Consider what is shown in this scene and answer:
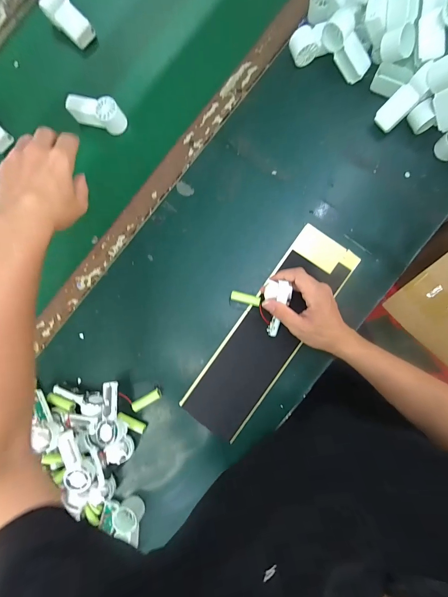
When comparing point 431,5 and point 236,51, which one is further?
point 236,51

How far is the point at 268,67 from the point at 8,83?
49.2 cm

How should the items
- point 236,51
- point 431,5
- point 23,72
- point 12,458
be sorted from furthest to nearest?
1. point 23,72
2. point 236,51
3. point 431,5
4. point 12,458

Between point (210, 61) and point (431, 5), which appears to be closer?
point (431, 5)

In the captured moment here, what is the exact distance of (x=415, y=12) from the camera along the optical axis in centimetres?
39.0

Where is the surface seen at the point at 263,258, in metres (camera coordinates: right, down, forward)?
(0.070, -0.067, 0.469)

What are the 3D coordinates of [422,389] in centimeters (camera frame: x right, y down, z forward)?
(27.6, 12.6, 36.2)

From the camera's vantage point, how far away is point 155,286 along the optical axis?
0.498 meters

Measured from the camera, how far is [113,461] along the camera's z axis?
0.451 metres

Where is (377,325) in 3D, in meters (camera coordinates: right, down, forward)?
(0.260, 0.047, 0.450)

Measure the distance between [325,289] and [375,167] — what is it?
0.830ft

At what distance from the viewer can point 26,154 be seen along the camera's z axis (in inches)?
13.39

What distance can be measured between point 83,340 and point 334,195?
1.662ft

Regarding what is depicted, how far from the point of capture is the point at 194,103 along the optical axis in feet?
1.723

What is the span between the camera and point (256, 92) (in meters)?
0.493

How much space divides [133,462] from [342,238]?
525mm

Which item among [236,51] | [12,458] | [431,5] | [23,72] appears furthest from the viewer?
[23,72]

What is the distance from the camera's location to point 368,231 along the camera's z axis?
17.82 inches

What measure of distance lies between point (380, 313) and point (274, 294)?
199mm

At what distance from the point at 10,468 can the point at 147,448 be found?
24.6 cm

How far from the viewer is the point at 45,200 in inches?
13.08

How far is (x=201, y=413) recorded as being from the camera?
0.465 metres

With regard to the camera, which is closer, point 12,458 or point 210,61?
point 12,458
